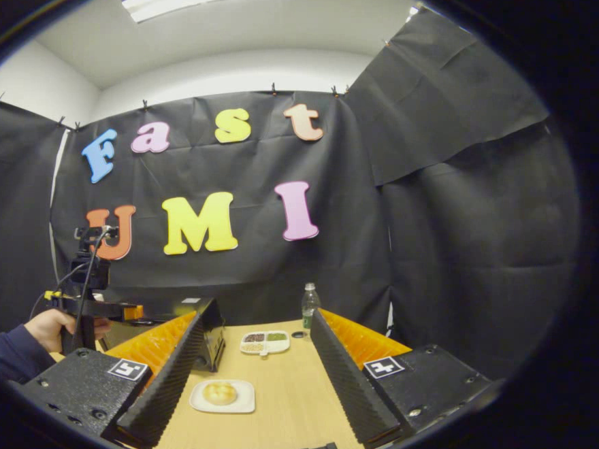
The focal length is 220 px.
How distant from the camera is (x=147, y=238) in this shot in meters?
0.85

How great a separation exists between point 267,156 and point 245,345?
38.04 inches

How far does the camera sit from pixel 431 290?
748 millimetres

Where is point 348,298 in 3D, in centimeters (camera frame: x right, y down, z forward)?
(25.5, 40.2, 100.0)

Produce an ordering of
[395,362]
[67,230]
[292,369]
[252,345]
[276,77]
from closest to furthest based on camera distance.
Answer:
[395,362] < [292,369] < [252,345] < [67,230] < [276,77]

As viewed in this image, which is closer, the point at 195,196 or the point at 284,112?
the point at 195,196

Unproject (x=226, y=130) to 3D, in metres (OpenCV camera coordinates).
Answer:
(-0.376, -0.590, 1.050)

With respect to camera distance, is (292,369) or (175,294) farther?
(175,294)

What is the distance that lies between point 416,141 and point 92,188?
1.65 meters

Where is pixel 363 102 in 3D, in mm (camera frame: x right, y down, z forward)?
(426, -818, 1087)

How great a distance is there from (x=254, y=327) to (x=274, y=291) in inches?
8.82

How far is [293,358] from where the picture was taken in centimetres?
50.7

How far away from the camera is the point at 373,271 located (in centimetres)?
103.3

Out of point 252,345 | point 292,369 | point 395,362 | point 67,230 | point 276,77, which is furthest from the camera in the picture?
point 276,77

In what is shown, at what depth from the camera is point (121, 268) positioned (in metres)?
0.78

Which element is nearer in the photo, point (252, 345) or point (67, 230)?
point (252, 345)

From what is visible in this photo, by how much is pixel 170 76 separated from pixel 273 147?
4.565 ft

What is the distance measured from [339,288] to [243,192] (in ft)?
2.28

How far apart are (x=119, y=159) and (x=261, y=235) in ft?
3.11

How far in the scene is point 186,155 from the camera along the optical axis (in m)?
0.98

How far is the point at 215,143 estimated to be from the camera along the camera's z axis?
1.02 m

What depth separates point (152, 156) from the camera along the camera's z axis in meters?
0.92

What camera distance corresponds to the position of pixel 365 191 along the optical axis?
110.5cm
